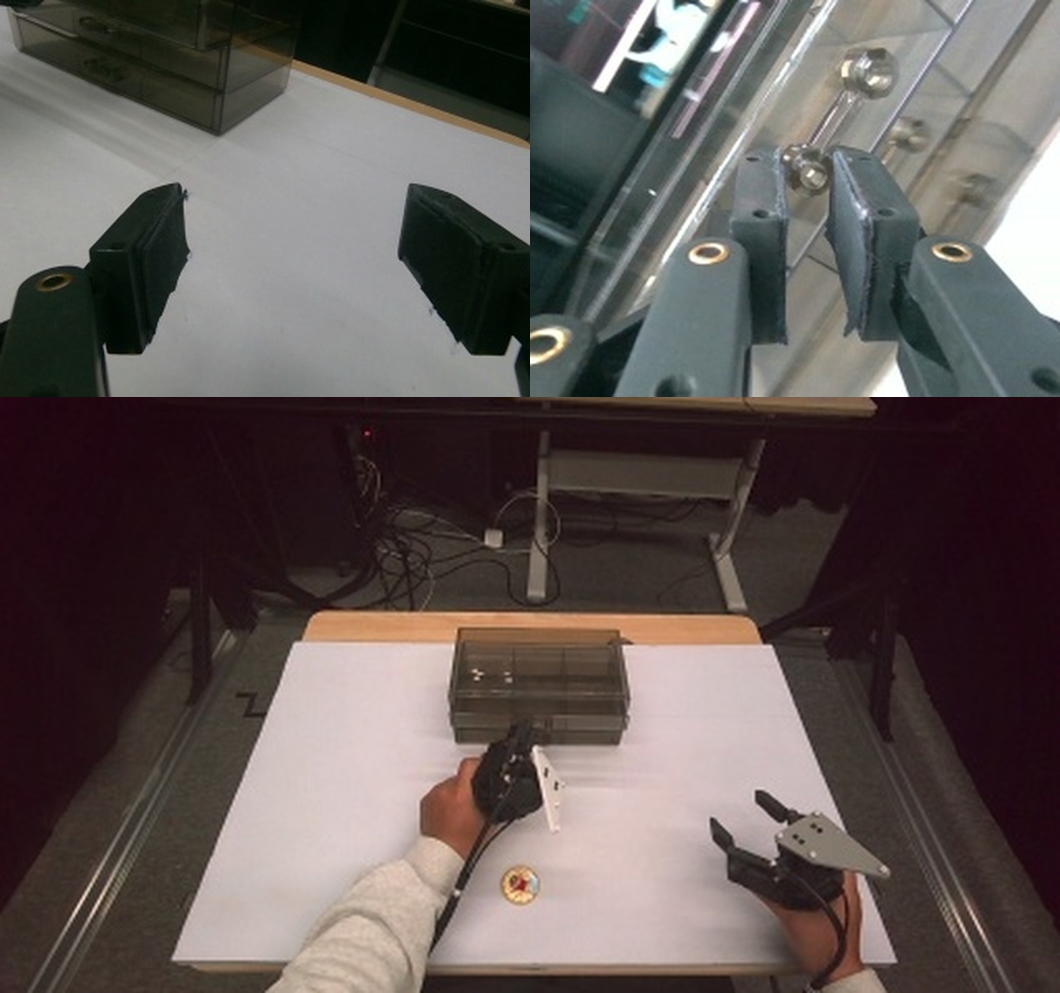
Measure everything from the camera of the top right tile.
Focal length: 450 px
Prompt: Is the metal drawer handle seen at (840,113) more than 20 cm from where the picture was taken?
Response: No.

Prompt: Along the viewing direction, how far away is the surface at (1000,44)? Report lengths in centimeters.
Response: 14.4 cm.

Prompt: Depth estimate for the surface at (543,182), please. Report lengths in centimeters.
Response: 137.8 cm.

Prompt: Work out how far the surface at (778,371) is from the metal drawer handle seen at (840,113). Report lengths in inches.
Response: 3.5 in.

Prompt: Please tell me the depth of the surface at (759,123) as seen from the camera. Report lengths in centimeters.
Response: 13.0 cm.

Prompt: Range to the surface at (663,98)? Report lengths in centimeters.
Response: 110.4 cm.

